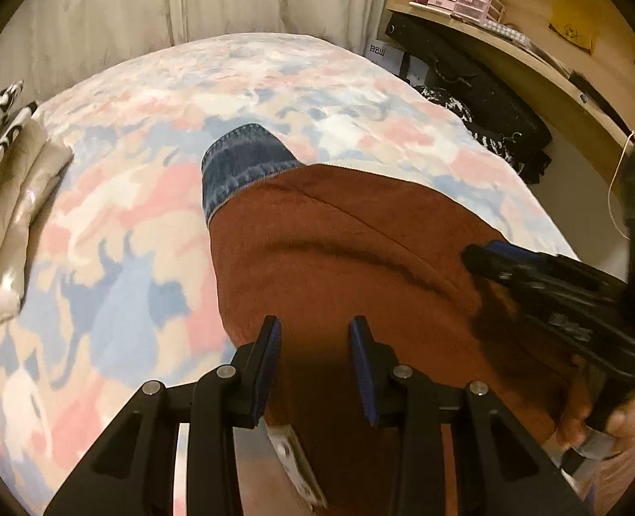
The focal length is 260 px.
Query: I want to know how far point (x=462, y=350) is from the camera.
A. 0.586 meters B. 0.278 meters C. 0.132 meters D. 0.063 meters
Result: C
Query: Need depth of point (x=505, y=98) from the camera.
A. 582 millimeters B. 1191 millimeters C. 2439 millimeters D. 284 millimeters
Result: A
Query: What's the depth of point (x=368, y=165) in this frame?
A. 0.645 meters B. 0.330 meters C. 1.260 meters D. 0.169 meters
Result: B
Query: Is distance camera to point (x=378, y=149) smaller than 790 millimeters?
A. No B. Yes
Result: B
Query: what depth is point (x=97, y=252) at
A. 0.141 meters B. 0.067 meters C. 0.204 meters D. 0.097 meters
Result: C
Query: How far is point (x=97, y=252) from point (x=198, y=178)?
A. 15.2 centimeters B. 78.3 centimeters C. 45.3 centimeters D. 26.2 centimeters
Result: A
